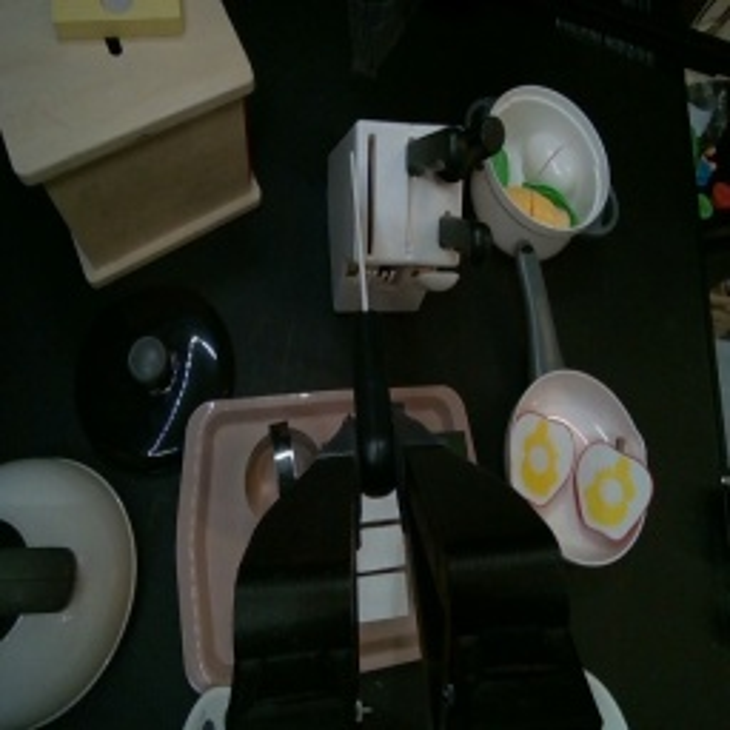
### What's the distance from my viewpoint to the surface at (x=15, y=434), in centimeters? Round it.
The surface at (x=15, y=434) lies at roughly 31 cm from the camera.

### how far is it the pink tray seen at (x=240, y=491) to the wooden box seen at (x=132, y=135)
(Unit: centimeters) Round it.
The distance from the pink tray seen at (x=240, y=491) to the wooden box seen at (x=132, y=135) is 19 cm.

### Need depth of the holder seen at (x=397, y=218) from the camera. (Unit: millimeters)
In camera coordinates, the holder seen at (x=397, y=218) has a depth of 284 mm.

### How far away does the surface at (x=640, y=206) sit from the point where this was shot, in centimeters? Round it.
From the lens, the surface at (x=640, y=206) is about 45 cm away.

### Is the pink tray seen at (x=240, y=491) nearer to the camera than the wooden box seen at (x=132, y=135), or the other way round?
Between the wooden box seen at (x=132, y=135) and the pink tray seen at (x=240, y=491), the one closer to the camera is the wooden box.

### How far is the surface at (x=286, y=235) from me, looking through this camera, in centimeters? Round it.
The camera is separated from the surface at (x=286, y=235) by 38 cm.

